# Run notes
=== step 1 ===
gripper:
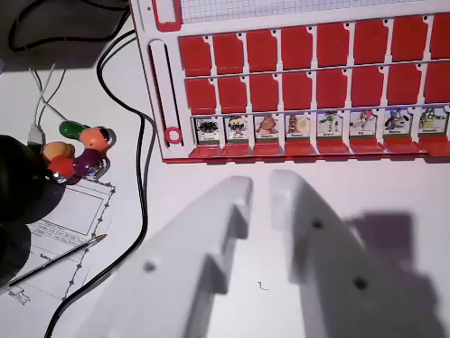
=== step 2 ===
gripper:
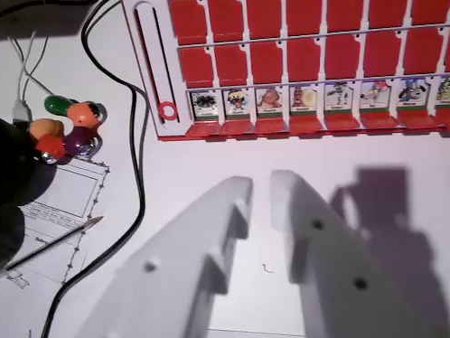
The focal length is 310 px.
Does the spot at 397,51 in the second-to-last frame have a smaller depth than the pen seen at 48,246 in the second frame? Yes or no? Yes.
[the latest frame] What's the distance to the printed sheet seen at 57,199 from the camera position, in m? 0.340
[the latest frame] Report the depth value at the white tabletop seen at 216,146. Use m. 0.319
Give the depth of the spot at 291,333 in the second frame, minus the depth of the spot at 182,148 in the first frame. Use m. -0.066
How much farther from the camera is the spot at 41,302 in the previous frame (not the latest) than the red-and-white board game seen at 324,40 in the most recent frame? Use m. 0.082
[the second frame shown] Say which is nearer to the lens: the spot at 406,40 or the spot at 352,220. spot at 406,40
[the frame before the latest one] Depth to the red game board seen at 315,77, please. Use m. 0.284
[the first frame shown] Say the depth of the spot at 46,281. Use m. 0.338
